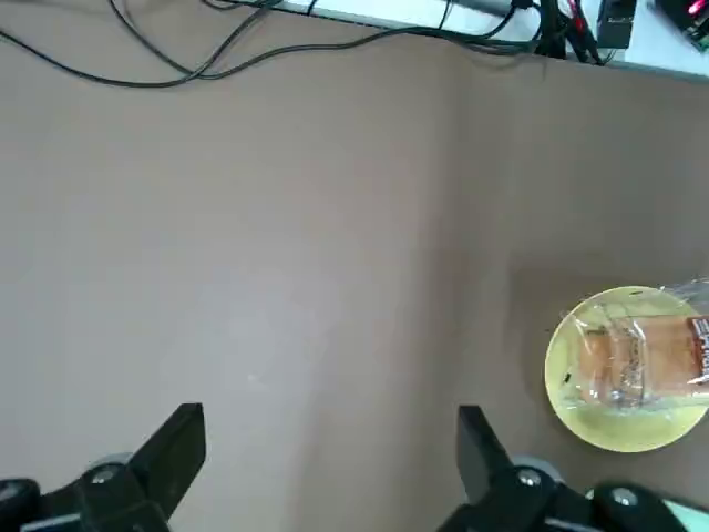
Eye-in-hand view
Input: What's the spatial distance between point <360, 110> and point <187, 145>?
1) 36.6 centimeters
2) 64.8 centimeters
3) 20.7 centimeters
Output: 3)
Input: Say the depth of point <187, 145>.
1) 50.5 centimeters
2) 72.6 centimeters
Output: 1)
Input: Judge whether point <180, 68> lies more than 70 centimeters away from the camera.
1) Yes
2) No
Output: 2)
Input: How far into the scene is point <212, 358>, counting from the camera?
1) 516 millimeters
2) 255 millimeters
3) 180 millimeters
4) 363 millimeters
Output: 1)
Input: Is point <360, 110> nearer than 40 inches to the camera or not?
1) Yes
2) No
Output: 1)
